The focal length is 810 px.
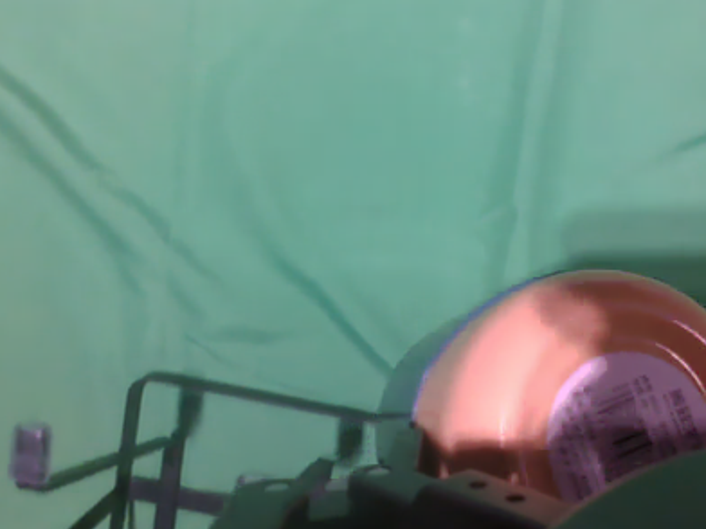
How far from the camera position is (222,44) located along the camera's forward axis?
1.324ft

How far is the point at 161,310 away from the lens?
0.425m

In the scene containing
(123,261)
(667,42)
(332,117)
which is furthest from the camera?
(123,261)

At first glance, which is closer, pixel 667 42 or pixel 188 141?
pixel 667 42

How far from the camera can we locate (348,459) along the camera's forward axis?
0.416 metres

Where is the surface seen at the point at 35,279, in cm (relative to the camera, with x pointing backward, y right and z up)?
(-43.6, -15.9, -0.7)

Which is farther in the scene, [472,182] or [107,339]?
[107,339]

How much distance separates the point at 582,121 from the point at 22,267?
289 mm

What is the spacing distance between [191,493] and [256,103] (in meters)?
0.199

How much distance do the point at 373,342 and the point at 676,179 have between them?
0.166m

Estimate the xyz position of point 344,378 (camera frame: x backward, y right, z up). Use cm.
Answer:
(-41.2, -0.4, -5.7)

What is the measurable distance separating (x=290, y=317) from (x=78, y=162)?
0.428 feet

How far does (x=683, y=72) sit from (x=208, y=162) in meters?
0.232

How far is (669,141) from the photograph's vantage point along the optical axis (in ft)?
1.204

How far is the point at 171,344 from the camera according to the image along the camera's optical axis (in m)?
0.426

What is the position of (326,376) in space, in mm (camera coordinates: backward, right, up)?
(-413, -13, -56)

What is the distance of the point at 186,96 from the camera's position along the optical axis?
16.14 inches

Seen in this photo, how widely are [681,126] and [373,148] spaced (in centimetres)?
14.6

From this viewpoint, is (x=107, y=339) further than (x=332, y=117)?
Yes

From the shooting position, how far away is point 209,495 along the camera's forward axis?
16.90 inches

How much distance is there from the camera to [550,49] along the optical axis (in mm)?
372

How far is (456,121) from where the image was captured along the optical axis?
0.385m

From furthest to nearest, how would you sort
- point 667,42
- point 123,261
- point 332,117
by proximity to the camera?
point 123,261, point 332,117, point 667,42
